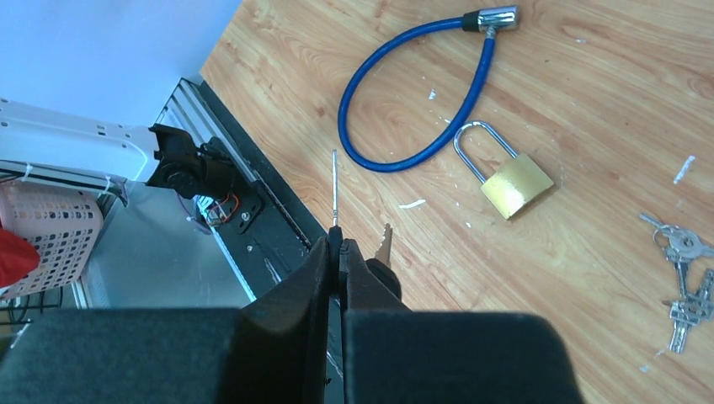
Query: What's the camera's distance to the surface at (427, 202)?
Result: 426 mm
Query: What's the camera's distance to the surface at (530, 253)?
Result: 358 mm
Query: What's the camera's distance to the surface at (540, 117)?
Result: 374 mm
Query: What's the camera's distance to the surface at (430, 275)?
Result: 409 mm
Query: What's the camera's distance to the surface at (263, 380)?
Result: 47 mm
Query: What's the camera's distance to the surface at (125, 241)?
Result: 787 mm
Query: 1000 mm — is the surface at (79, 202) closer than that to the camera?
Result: yes
